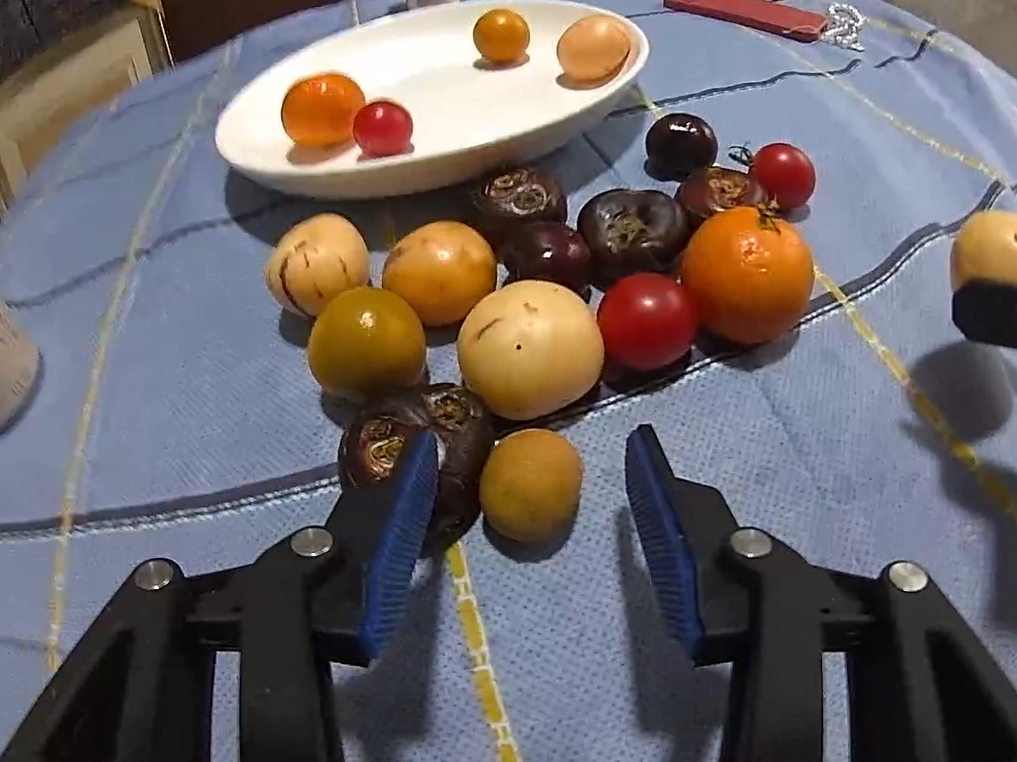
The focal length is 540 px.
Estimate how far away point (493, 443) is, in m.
0.146
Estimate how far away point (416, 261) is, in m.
0.180
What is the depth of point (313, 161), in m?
0.270
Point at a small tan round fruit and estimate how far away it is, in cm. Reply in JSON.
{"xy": [529, 485], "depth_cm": 12.6}
